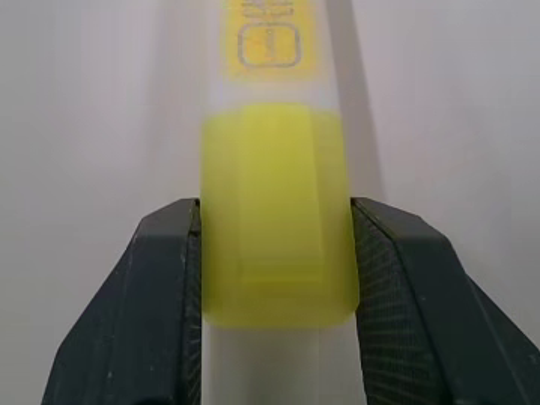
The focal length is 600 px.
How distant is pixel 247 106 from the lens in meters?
0.098

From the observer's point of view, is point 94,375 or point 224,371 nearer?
point 94,375

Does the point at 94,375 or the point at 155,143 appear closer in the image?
the point at 94,375

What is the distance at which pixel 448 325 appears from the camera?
6.6cm

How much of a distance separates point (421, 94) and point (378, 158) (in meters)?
0.022

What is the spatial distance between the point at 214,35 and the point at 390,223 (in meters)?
0.050

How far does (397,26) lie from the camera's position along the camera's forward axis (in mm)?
145

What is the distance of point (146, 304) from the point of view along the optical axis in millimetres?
66

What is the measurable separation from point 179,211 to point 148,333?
26mm

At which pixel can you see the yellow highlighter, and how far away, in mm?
(266,73), 102 mm

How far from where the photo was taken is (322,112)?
0.099 meters

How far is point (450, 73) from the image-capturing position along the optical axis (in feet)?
0.454

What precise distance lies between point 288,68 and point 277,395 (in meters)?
0.055

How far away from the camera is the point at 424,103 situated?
0.133 meters

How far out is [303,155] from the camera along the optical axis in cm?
9.4

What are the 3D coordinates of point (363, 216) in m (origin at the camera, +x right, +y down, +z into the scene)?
(0.013, 0.002, 0.088)

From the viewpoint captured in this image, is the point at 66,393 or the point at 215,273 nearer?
the point at 66,393

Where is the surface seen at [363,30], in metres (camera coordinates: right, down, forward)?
(0.022, -0.041, 0.143)
